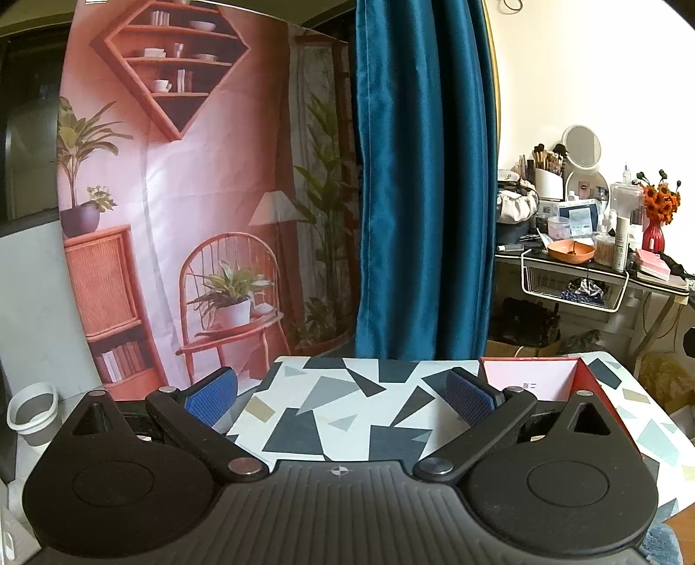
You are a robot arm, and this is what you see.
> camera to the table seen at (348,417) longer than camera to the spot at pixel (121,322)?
No.
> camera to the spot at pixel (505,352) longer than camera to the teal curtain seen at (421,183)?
Yes.
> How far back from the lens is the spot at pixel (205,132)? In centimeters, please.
Approximately 89.7 centimeters.
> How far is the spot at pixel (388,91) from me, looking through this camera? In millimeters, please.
Approximately 606 millimeters.
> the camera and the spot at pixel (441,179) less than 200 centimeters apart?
Yes.
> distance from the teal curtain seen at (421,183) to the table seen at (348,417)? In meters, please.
Approximately 0.512 meters.
